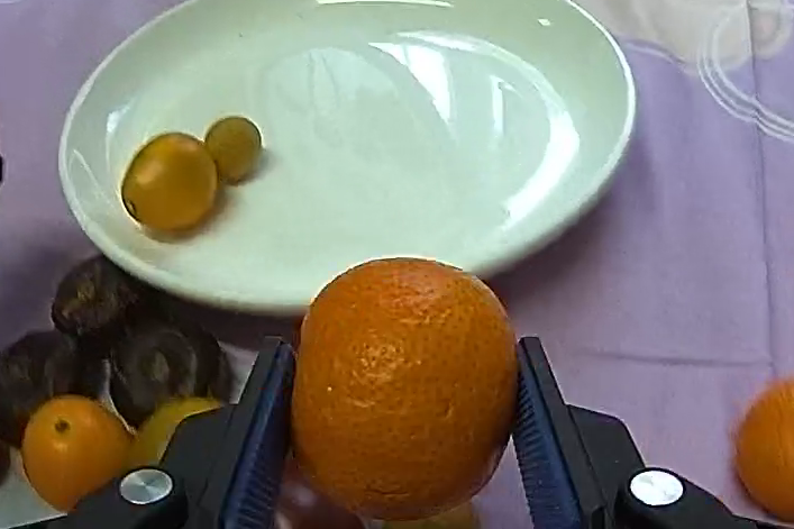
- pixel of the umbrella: no umbrella visible
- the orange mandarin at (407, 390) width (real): 3.3 cm
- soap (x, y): no soap in this image
